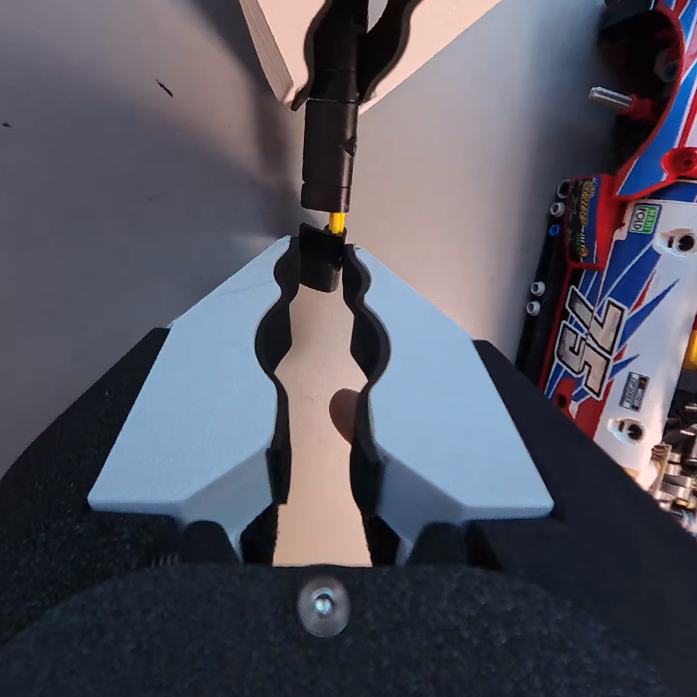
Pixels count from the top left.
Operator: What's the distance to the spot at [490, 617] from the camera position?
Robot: 2.1 inches
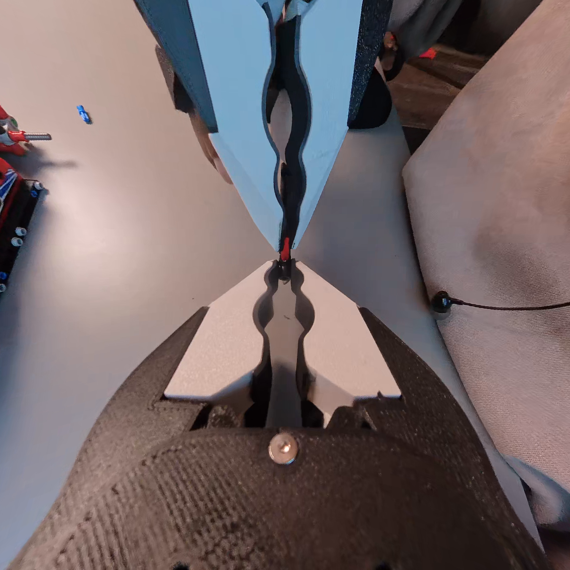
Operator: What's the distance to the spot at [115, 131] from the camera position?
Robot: 8.3 inches
